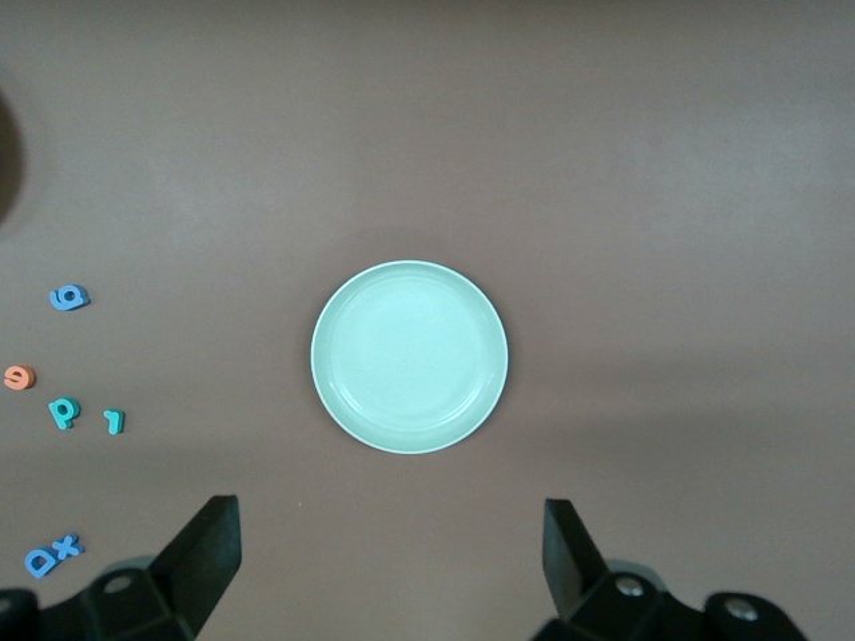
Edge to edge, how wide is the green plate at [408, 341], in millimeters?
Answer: The green plate at [408, 341]: about 198 millimeters.
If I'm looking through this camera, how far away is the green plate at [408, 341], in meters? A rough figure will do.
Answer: Looks like 0.54 meters.
